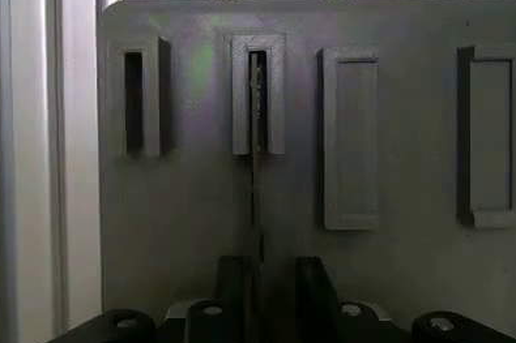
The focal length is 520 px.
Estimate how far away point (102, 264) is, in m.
0.174
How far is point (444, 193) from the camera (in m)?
0.171
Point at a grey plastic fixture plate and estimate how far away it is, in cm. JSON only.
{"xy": [512, 226], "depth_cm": 17.1}
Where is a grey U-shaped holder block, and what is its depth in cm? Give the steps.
Location: (495, 84)
Opposite edges: (494, 46), (494, 227)
Size in the image = 227 - 46 = 181 px
Physical size ~ 5.8 cm
Distance = focal length * physical size / size in the image = 520 * 5.8 / 181 = 16.7 cm
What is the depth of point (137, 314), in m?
0.103
